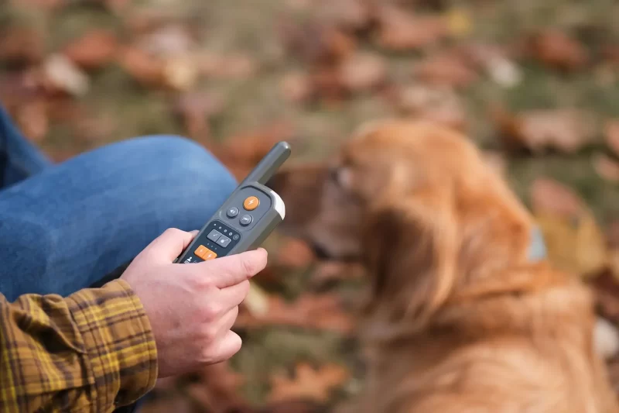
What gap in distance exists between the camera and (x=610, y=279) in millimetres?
2109

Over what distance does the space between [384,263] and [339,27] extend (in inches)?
71.5

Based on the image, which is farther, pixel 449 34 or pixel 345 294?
pixel 449 34

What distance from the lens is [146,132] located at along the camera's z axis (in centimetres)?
253

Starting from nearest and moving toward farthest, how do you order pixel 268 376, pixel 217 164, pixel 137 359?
pixel 137 359 → pixel 217 164 → pixel 268 376

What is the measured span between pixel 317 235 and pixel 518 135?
1.27m

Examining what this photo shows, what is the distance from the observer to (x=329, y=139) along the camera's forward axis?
264cm

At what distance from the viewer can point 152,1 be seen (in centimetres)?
317

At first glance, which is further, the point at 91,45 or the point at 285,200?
the point at 91,45

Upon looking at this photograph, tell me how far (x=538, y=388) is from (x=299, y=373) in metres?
0.81

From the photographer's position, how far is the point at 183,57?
2877mm

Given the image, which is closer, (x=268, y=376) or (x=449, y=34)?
(x=268, y=376)

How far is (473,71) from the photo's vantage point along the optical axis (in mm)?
2986

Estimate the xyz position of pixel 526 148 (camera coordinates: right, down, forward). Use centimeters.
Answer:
(98, -26, 263)

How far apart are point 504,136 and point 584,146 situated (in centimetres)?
36

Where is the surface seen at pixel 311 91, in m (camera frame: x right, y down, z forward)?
(0.01, -0.56, 2.81)

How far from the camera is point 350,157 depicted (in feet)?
5.70

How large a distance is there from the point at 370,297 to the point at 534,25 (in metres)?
2.26

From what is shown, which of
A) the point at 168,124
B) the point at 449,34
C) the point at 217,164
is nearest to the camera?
the point at 217,164

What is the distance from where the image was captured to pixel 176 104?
2637 millimetres

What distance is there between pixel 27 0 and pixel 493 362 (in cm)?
283

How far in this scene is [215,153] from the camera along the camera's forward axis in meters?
2.46

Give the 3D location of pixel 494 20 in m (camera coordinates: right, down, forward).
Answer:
(1.05, -1.05, 3.30)
